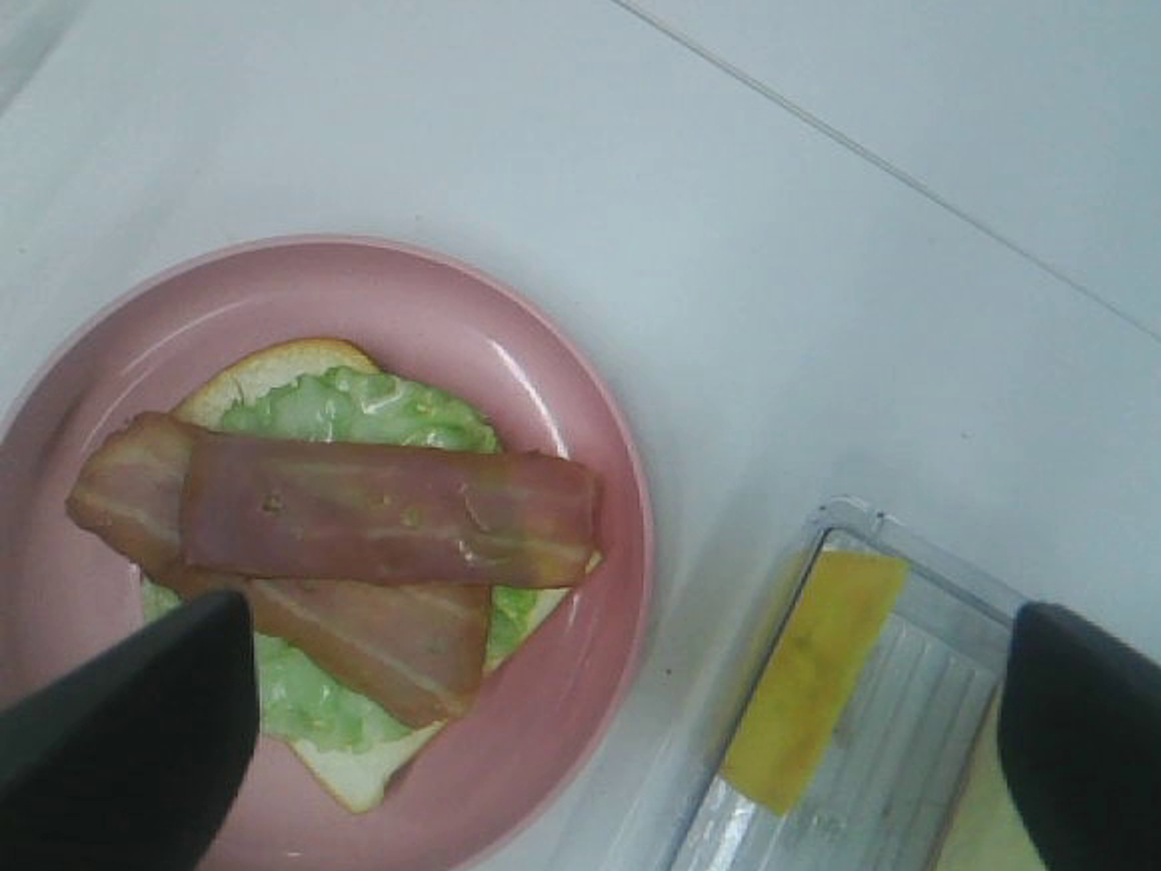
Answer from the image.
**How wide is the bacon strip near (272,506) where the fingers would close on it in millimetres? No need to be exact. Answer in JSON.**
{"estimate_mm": 43}

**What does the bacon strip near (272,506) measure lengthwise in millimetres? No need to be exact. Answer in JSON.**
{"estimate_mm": 124}

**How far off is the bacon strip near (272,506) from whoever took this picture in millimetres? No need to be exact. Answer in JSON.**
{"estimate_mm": 304}

